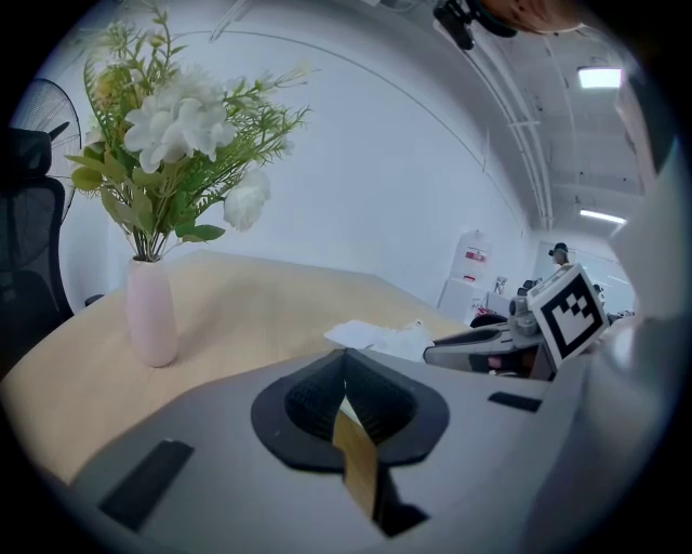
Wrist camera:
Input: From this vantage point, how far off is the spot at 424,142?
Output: 36 in
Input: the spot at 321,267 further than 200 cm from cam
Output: no
